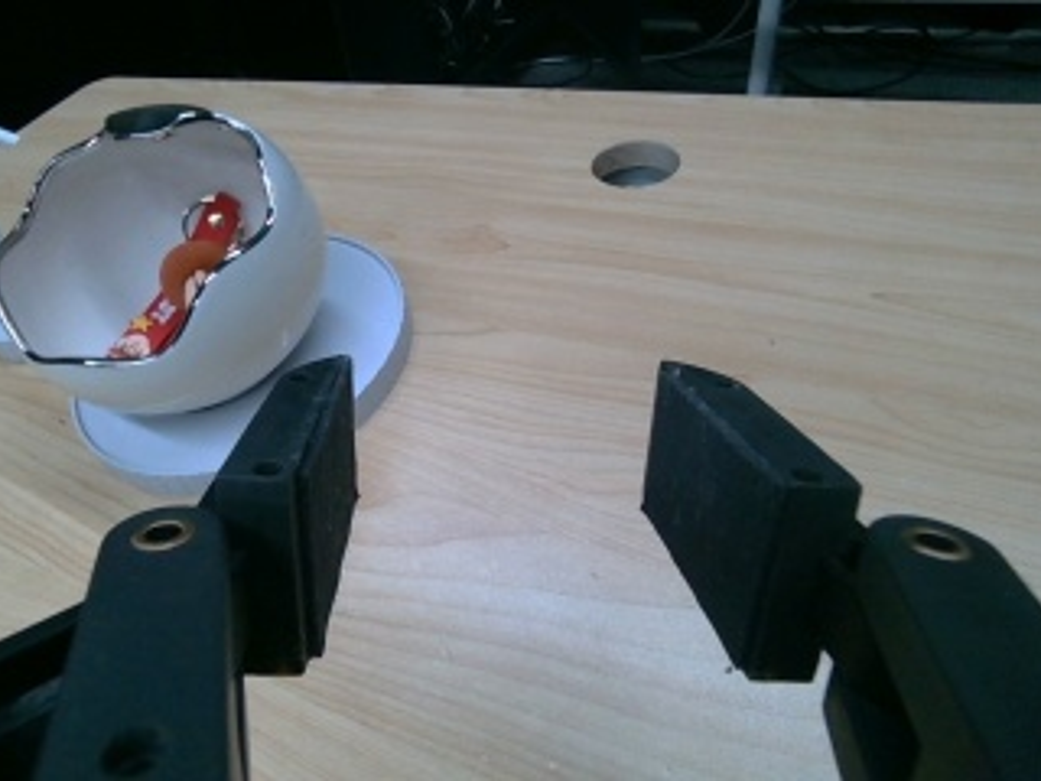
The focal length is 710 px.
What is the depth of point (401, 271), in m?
0.379
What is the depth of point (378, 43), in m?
1.380
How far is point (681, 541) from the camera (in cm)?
9.5
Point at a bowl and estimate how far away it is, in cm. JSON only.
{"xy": [141, 193], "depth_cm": 33.5}
